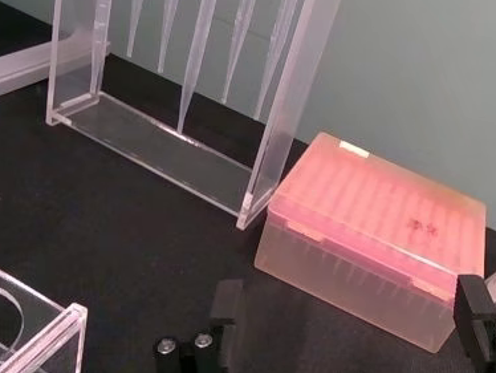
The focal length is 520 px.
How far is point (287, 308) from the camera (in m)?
0.27
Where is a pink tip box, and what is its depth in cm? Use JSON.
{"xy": [378, 239], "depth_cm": 25.4}
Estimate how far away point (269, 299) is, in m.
0.28
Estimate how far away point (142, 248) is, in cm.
28.4
